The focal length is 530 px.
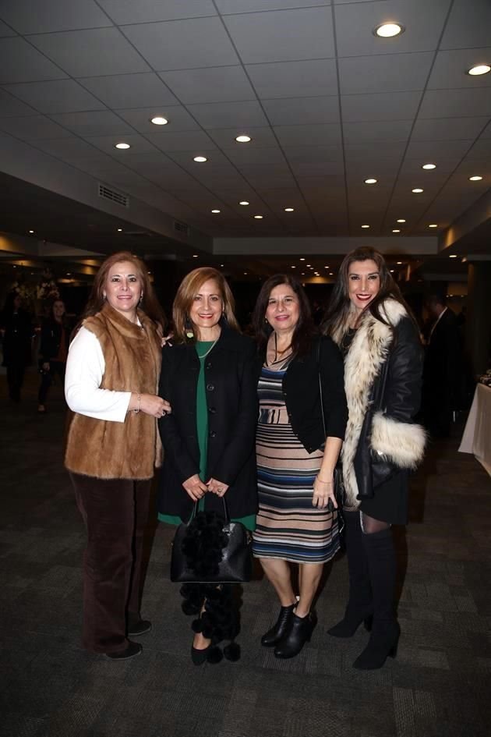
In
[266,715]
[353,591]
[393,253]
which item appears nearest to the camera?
[266,715]

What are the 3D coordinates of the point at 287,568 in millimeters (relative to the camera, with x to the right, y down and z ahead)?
(191, 916, 2453)

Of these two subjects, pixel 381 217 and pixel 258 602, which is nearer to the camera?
pixel 258 602

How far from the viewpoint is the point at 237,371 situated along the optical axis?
2195mm

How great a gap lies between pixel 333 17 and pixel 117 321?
258cm

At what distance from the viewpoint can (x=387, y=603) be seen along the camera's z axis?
7.58 feet

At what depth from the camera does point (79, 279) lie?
2481cm

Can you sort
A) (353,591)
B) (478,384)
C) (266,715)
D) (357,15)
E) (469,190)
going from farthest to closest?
(469,190), (478,384), (357,15), (353,591), (266,715)

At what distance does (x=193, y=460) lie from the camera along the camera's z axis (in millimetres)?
2191

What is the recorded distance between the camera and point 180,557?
7.08 ft

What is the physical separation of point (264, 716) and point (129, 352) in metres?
1.53

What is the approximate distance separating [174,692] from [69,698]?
0.41 m

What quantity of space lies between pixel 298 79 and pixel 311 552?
12.3 feet

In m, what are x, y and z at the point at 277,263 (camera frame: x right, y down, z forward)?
(1.12, -3.72, 18.89)

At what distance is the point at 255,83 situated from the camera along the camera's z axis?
4406 mm

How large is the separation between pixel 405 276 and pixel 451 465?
13.3 meters

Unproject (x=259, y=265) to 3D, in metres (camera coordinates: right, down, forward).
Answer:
(0.51, -3.61, 18.72)

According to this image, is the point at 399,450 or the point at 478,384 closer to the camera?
the point at 399,450

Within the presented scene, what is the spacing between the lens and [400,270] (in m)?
18.2

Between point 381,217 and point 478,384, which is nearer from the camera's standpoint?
point 478,384

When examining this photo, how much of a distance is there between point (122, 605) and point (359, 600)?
3.66 feet

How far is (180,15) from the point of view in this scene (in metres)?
3.40

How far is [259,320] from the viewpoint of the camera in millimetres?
2410
